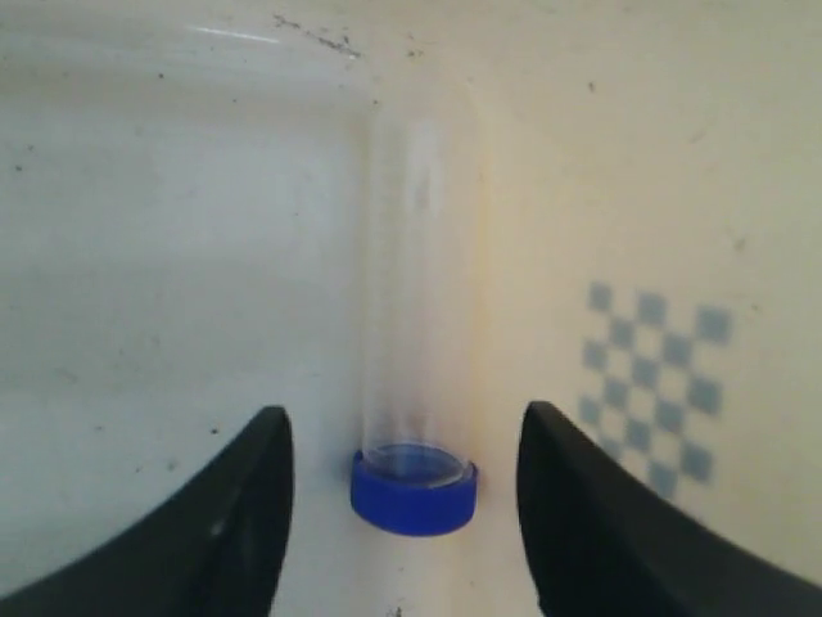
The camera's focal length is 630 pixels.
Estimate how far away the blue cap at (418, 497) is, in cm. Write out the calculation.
Physical span ≈ 3.3 cm
Edge pixels: (351, 490), (474, 504)
Span in the image = √((474 - 351)² + (504 - 490)²) = 124 px
Distance = focal length × physical span / span in the image = 630 × 3.3 / 124 = 16.8 cm
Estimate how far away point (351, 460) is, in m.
0.183
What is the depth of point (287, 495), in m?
0.109
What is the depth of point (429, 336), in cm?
18.8
